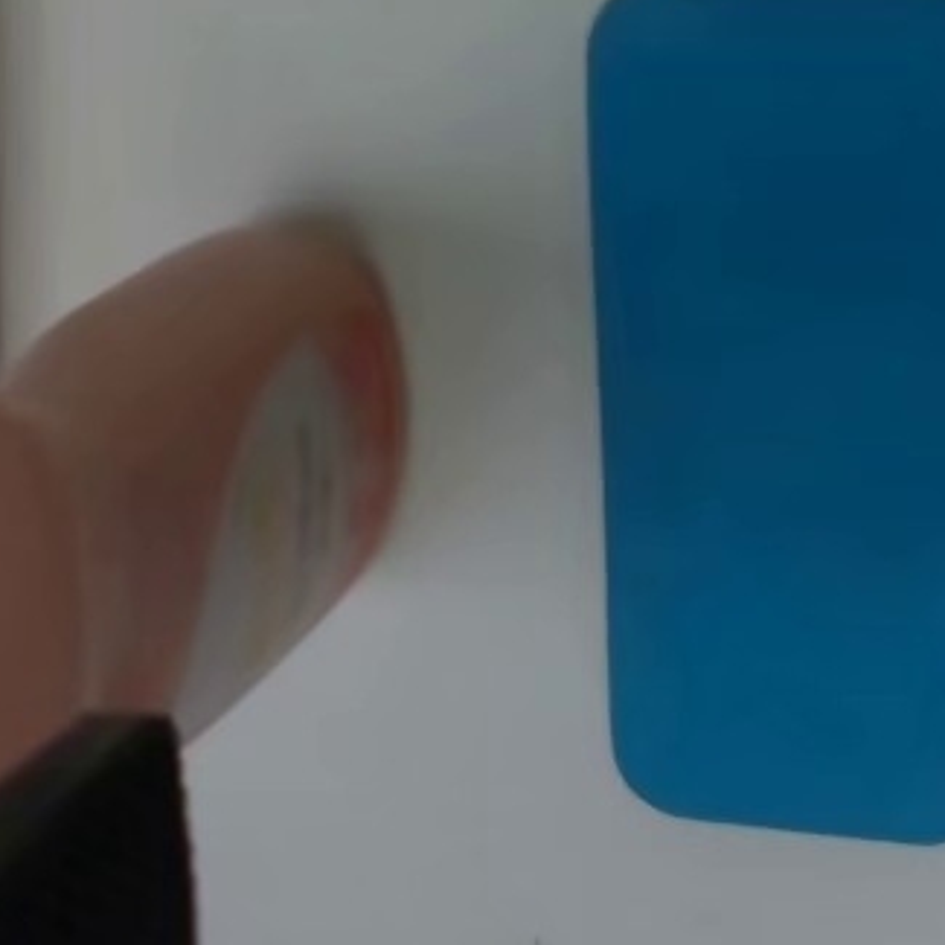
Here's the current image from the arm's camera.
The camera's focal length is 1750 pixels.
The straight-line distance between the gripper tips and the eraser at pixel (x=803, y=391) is 3.8 inches.
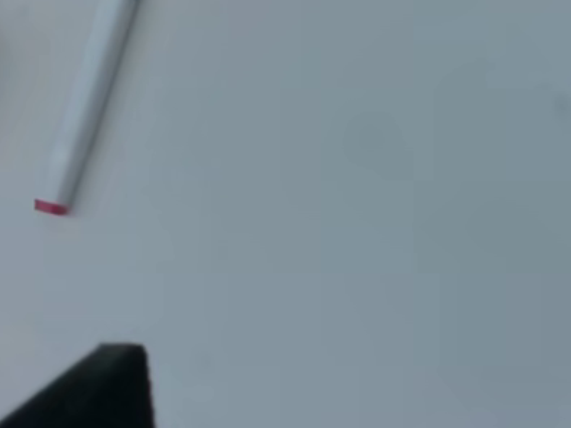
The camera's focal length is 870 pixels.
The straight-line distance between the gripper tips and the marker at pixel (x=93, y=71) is 14.3 inches.
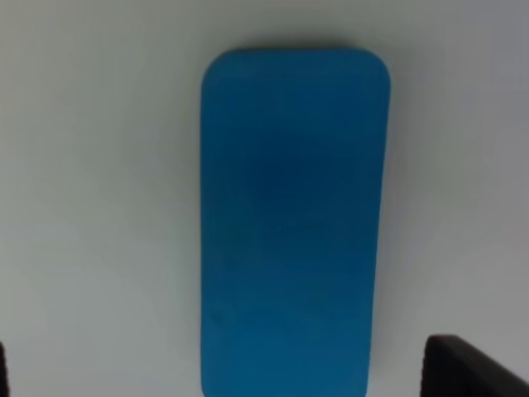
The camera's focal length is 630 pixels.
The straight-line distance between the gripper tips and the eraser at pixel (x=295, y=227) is 2.6 inches.
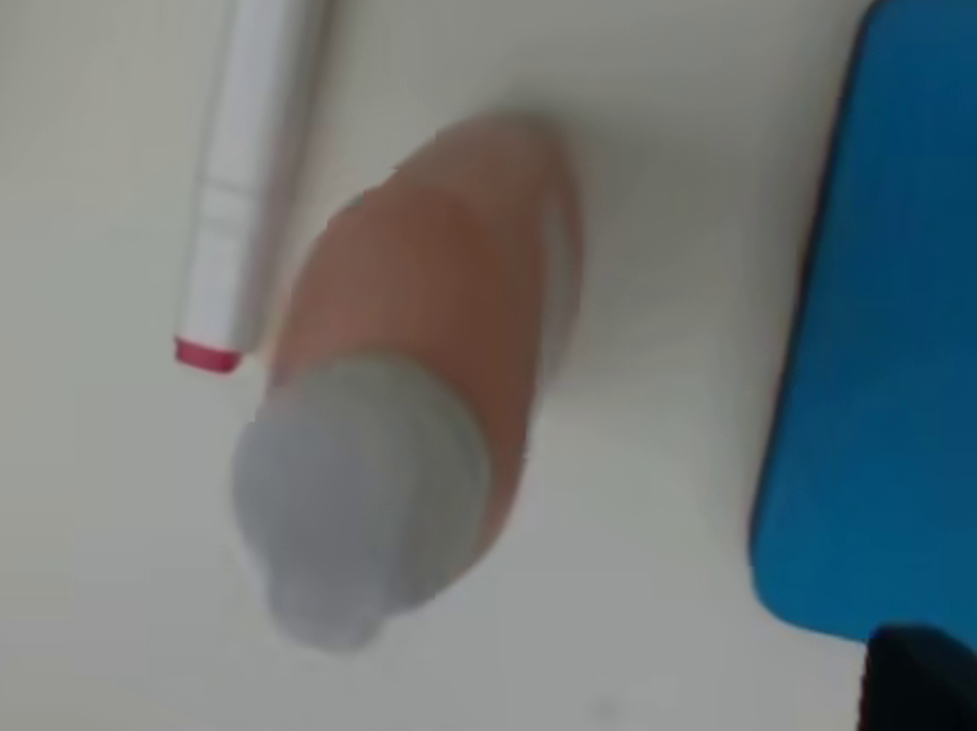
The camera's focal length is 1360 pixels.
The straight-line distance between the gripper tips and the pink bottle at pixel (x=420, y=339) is 1.9 inches.
